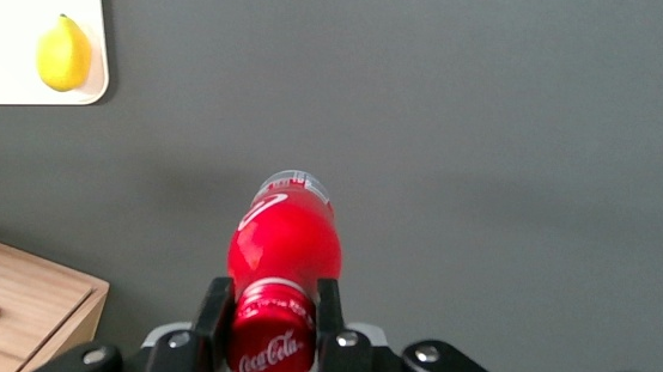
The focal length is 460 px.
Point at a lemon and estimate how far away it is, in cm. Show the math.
Location: (65, 49)
Endpoints: (43, 82), (84, 33)
Size in pixels = sqrt((84 - 43)^2 + (82 - 33)^2) = 64 px
Physical size: about 7.1 cm
Depth = focal length * physical size / size in pixels = 460 * 7.1 / 64 = 51.0 cm
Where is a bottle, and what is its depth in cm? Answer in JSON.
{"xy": [285, 243], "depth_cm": 17.3}
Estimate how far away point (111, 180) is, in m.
0.586
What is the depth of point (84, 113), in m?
0.566
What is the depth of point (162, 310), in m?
0.632
